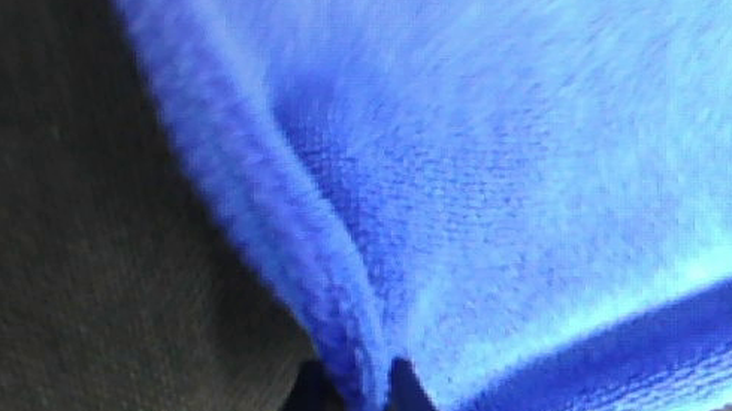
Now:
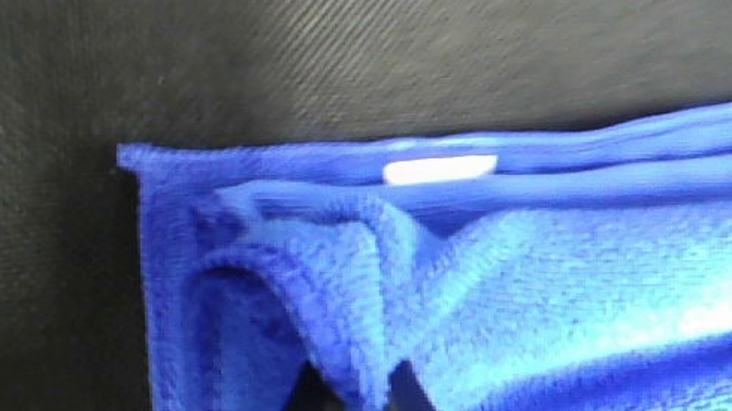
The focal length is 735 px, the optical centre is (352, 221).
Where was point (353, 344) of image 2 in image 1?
moved
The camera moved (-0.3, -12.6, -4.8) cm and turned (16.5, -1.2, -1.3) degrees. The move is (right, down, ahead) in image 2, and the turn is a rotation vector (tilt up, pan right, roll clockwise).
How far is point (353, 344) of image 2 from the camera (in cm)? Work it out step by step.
Match in image 1: it moved, so can't triangulate
Depth by eye ≈ 9.9 cm
